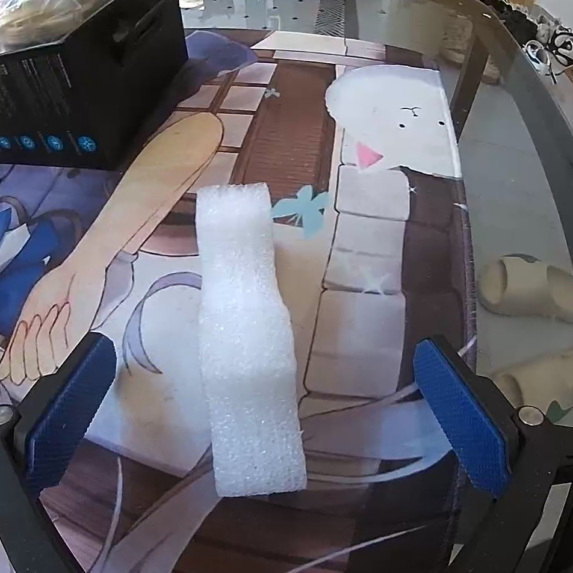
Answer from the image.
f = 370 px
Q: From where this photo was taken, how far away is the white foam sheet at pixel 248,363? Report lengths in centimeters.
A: 8.6 cm
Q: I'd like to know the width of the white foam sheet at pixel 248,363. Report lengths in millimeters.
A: 23 mm
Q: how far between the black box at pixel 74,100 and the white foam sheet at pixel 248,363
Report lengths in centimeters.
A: 13.0 cm
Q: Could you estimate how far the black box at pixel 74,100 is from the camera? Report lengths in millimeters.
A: 138 mm
